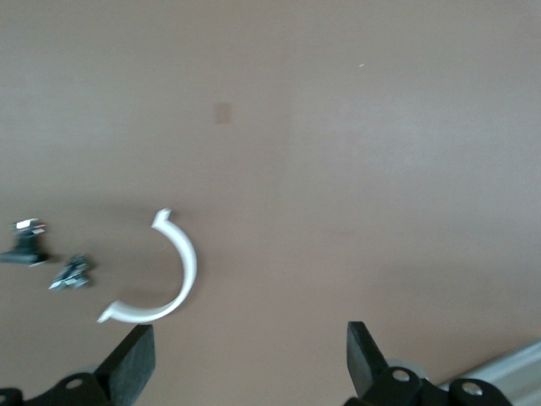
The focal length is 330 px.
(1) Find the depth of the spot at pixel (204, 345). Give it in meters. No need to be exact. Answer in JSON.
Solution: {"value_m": 0.52}
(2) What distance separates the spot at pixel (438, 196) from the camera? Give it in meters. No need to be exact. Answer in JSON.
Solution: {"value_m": 0.51}
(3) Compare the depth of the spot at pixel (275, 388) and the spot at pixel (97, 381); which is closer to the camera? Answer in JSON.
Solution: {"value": "spot at pixel (97, 381)"}
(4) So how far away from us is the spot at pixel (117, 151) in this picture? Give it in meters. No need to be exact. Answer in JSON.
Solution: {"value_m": 0.48}
